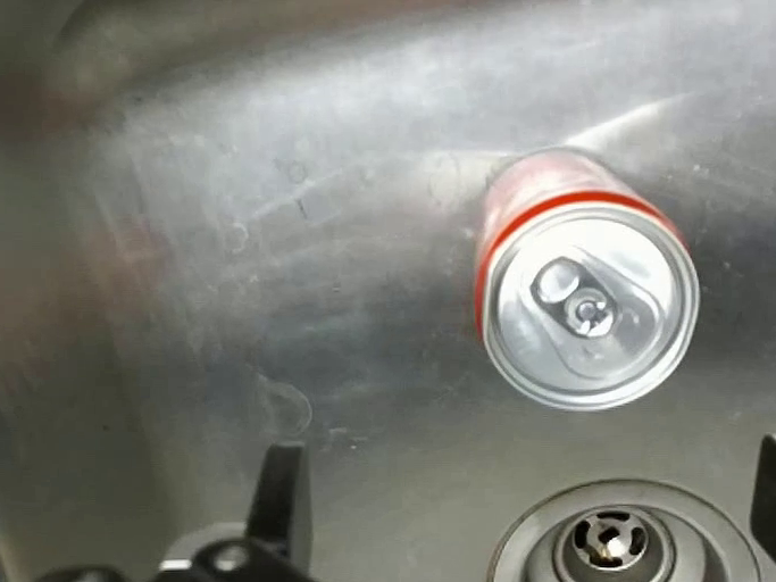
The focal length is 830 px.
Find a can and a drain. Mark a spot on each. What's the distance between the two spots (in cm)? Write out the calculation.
Can: pixel (587, 291), depth ≈ 20.8 cm
Drain: pixel (623, 572), depth ≈ 35.1 cm
Difference in the image plane ≈ 11.4 cm
Depth difference = 35.1 − 20.8 = 14.3 cm
Total distance = √(difference in the image plane² + depth difference²) = √(11.4² + 14.3²) = 18.3 cm
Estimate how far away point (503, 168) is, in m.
0.294
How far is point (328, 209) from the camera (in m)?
0.307
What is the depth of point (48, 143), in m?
0.289
